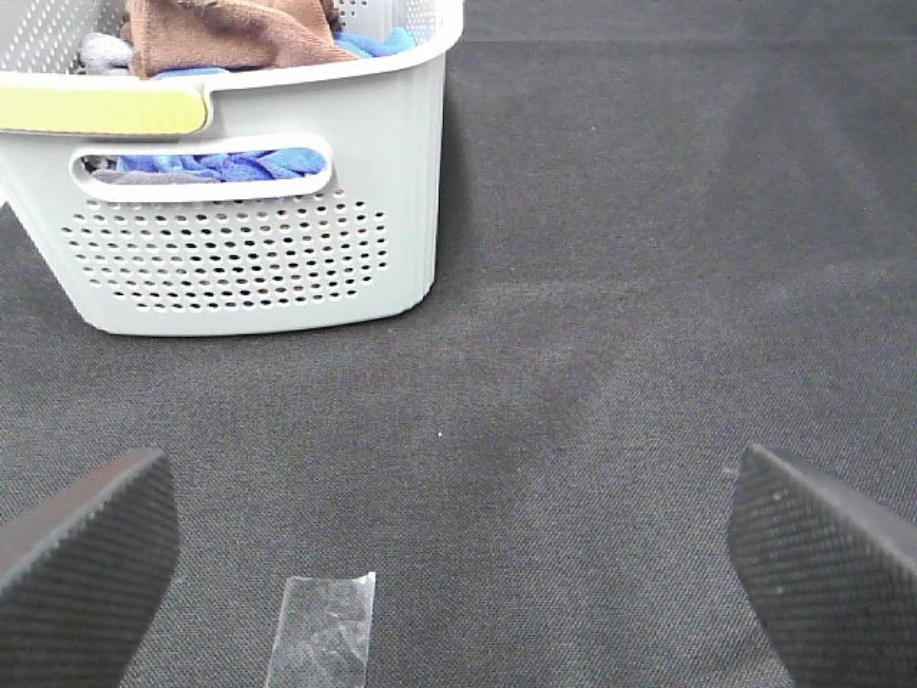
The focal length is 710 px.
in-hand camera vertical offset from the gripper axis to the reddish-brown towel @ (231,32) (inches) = 3.1 up
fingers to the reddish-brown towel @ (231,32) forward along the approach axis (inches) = 15.3
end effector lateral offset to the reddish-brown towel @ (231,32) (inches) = 5.4 to the left
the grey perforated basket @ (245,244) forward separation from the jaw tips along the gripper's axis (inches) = 10.5
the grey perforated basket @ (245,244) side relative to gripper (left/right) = left
